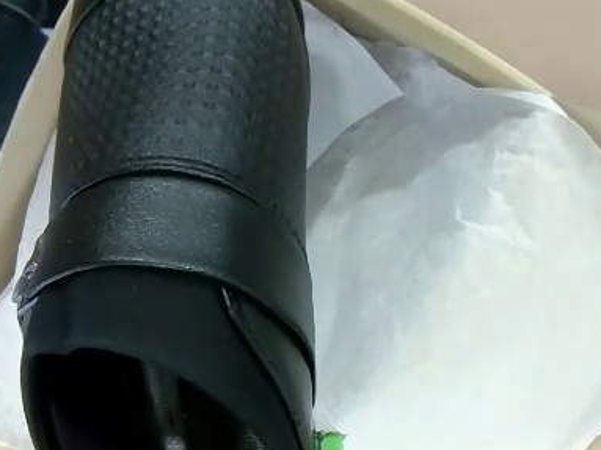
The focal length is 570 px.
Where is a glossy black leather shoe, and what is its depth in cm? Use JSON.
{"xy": [167, 284], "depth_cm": 10.5}
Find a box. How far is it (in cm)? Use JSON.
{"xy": [372, 13], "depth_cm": 23.2}
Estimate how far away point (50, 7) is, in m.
0.50
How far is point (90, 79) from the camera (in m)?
0.13
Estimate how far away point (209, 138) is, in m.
0.12
